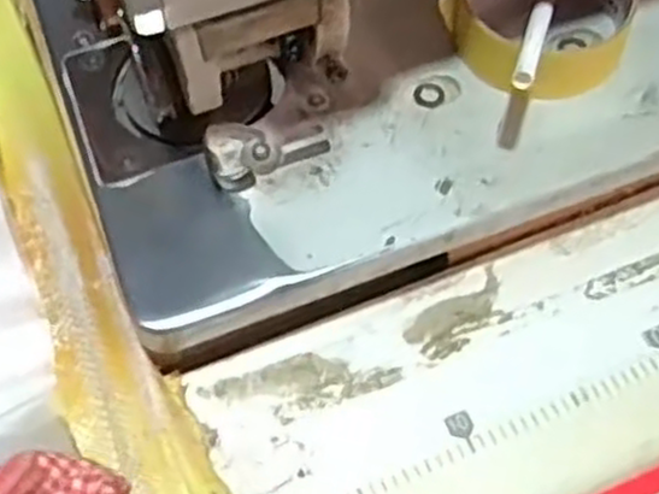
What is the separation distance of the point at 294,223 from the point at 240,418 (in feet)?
0.285

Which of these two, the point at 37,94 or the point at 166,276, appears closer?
the point at 166,276

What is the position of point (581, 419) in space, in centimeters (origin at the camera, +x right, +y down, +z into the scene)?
(10.8, 7.4, 38.5)

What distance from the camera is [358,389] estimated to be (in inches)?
15.54

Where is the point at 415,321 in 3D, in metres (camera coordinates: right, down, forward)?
(0.039, 0.034, 0.411)

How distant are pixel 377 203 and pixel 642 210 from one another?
145mm

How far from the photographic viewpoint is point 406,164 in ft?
1.284

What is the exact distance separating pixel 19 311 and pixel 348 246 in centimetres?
13.8

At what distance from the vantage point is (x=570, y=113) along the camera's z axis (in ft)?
1.324

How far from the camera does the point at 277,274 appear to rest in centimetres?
37.0

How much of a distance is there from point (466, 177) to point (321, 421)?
12.2 cm

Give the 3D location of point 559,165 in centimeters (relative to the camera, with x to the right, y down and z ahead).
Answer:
(10.0, -3.5, 38.8)

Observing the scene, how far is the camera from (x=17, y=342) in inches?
14.45

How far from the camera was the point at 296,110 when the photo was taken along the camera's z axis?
409 mm

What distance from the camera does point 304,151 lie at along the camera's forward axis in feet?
1.296

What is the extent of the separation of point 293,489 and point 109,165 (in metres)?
0.160

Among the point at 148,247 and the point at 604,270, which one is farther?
the point at 604,270

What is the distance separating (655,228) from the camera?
17.04 inches

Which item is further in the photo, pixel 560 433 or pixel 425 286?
pixel 425 286

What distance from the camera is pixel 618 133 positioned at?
39.7cm

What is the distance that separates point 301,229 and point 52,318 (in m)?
0.111
